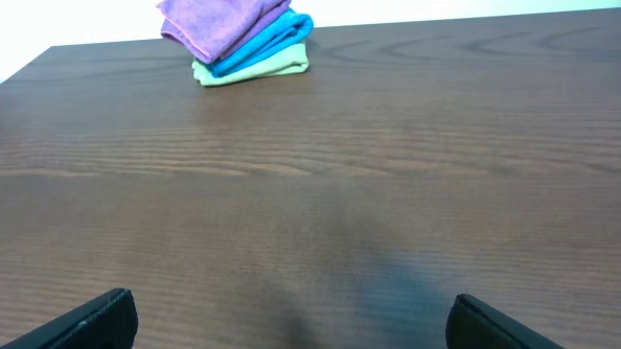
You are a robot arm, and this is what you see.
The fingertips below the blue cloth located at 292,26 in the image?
yes
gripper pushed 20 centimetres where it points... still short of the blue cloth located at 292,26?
yes
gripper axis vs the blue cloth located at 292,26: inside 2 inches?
no
